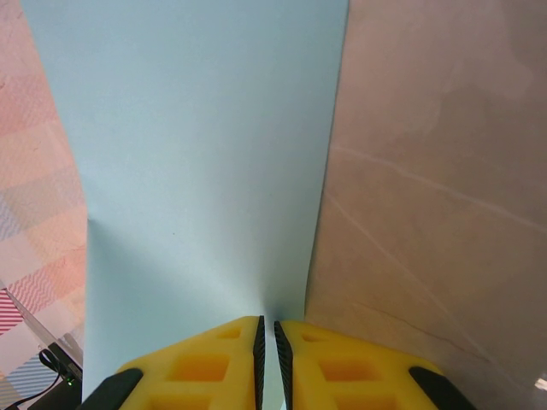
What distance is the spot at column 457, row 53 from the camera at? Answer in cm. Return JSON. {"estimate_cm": 3.9}
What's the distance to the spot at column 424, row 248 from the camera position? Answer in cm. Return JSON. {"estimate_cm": 5.4}
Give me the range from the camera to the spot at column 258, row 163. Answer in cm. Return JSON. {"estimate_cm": 6.7}
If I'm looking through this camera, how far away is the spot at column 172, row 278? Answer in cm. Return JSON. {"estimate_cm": 11.8}
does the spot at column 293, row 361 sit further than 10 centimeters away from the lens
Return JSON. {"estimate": false}
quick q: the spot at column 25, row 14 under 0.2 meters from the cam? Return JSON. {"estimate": true}
